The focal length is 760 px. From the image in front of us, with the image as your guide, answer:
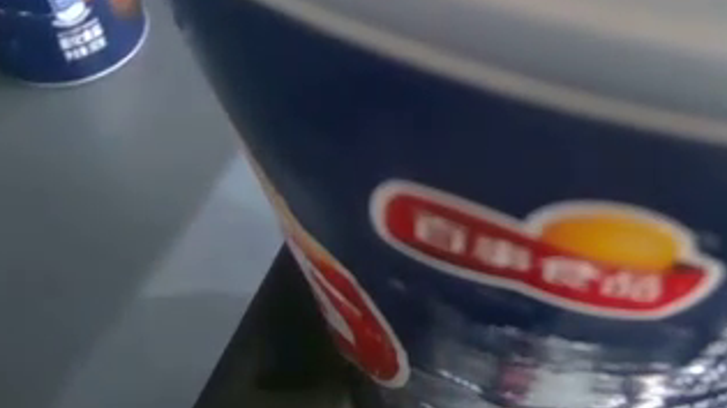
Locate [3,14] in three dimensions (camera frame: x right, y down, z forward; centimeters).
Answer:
(-12.6, -6.7, 28.2)

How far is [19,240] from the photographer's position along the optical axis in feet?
0.880

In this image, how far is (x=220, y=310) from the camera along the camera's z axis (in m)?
0.258

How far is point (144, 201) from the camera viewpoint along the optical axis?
283mm

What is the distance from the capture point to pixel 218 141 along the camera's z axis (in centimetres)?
30.1

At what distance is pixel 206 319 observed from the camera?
0.256 metres

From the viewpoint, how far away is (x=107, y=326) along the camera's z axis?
0.252 meters

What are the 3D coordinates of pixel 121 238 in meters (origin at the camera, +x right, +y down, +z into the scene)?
(-0.083, 0.012, 0.273)

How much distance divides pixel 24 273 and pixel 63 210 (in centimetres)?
2.7

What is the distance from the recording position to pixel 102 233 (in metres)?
0.273

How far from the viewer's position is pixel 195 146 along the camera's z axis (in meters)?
0.300

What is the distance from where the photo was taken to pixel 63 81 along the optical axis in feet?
1.021

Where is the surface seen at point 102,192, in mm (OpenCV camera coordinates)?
(-93, -4, 283)
